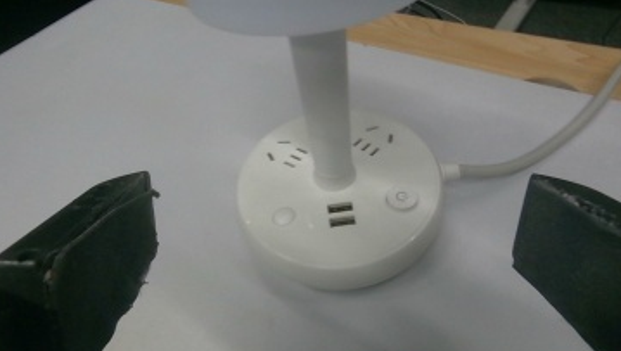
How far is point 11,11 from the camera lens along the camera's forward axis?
507 mm

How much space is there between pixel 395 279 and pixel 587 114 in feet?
0.585

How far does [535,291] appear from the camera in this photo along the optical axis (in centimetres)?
19.2

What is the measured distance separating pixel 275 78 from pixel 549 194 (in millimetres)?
276

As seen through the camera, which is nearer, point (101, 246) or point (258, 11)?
point (101, 246)

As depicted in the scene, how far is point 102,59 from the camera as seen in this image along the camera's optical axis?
39.0 centimetres

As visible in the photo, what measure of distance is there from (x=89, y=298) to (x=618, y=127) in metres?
0.309

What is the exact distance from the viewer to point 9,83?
382mm

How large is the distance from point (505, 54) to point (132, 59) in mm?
368

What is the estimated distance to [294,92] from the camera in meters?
0.314

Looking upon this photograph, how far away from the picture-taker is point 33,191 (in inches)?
10.90

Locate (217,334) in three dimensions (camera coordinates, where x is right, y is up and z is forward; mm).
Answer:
(-49, -82, 195)

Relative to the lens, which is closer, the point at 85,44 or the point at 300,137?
the point at 300,137

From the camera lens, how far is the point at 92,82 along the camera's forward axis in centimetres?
36.4

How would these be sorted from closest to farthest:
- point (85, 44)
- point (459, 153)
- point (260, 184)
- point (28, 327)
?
point (28, 327)
point (260, 184)
point (459, 153)
point (85, 44)

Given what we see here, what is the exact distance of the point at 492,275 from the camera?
199 mm

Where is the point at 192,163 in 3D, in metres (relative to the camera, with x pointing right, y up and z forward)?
(-0.087, 0.009, 0.276)

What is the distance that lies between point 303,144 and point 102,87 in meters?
0.243

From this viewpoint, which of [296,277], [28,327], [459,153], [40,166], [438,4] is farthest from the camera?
[438,4]

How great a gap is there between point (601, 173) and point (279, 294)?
0.667 feet

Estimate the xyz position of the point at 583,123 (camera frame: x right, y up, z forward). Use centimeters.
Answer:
(18.1, 3.5, 25.4)

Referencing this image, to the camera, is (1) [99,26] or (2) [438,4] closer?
(1) [99,26]

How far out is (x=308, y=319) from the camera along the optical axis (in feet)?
0.640
